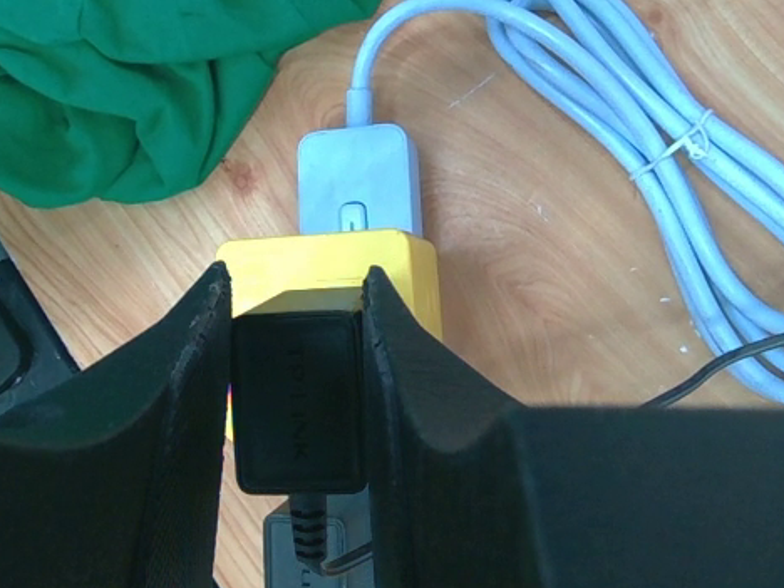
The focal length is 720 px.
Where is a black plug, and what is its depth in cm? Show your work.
Location: (297, 401)
Edges: (295, 311), (300, 492)
Apparent size = √((300 − 295)² + (492 − 311)²) = 181 px
True size ≈ 3.1 cm
Depth = focal length × true size ÷ apparent size = 720 × 3.1 ÷ 181 = 12.3 cm
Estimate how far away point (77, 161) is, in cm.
30.8
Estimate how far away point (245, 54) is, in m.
0.297
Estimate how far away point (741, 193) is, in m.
0.230
